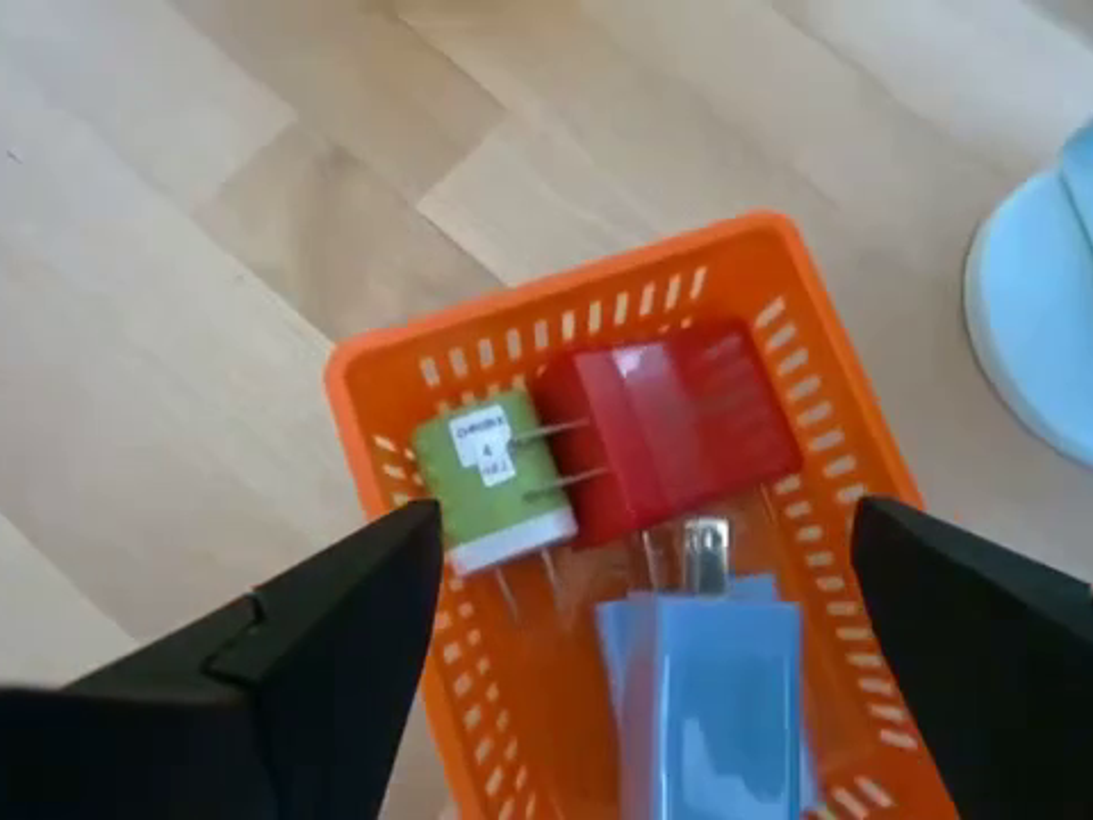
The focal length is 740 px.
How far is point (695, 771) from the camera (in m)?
0.133
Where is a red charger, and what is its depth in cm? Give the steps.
Location: (663, 406)
Endpoints: (556, 459), (771, 383)
Size in the image = sqrt((771 - 556)**2 + (459 - 383)**2) = 228 px
Actual size ~ 6.0 cm
Distance from the camera = focal length * actual size / size in the image = 740 * 6.0 / 228 = 19.5 cm
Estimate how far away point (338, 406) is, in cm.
15.4
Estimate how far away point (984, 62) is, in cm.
26.0
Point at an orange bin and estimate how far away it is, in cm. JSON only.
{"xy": [515, 695], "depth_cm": 19.6}
